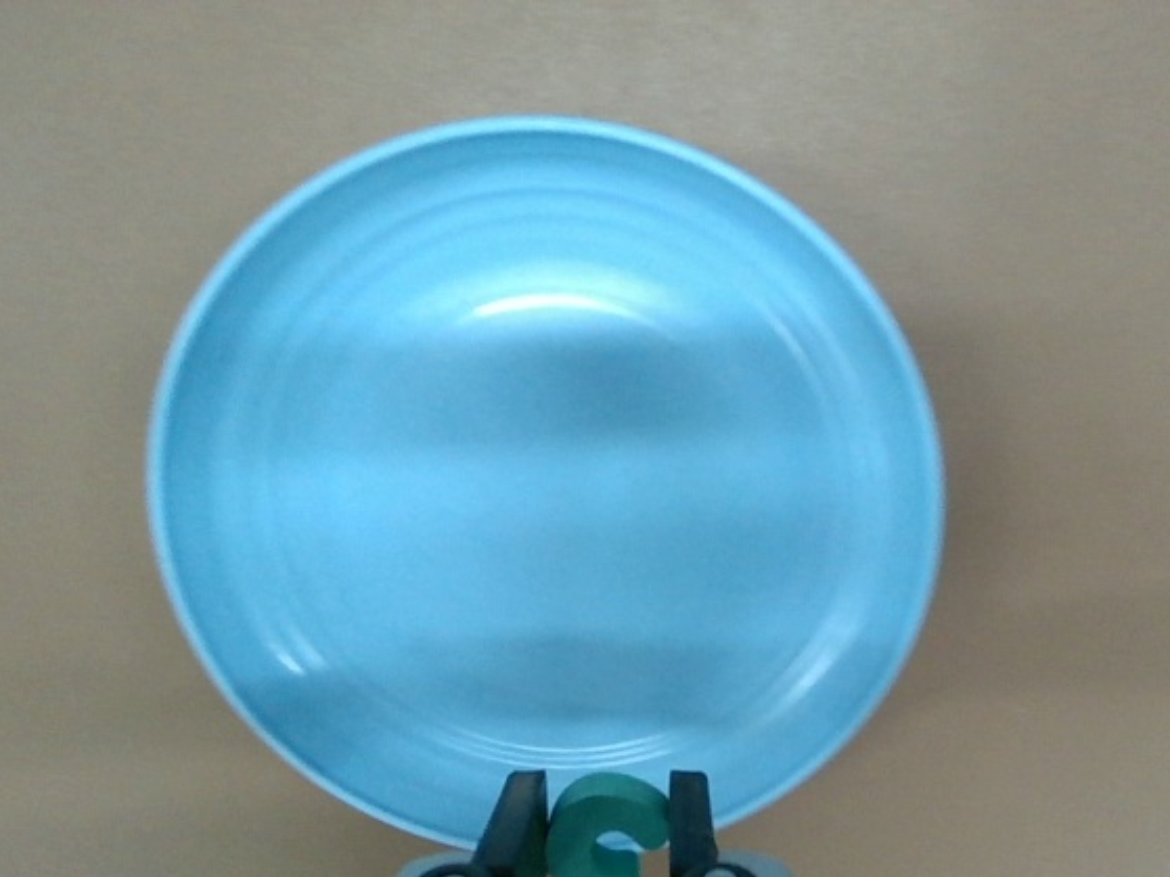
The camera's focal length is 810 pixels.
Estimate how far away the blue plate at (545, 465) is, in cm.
20.0
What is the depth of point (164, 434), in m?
0.195
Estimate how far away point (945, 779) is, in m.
0.261
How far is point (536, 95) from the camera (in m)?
0.194
